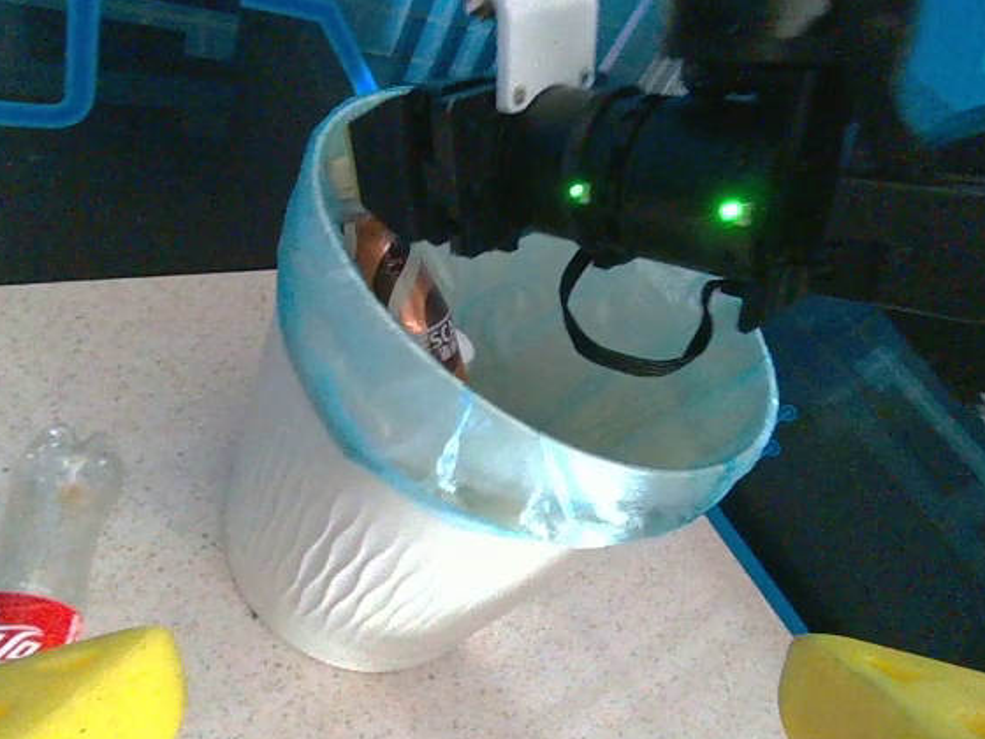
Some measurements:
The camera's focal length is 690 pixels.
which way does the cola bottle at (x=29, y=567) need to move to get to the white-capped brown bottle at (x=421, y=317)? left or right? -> Right.
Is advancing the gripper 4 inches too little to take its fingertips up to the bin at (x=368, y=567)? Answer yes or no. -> Yes.
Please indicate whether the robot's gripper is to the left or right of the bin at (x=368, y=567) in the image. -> Right.
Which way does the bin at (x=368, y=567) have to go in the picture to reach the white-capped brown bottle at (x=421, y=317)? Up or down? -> Up.
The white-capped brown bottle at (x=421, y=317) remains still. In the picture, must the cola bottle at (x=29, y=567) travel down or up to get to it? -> Up.
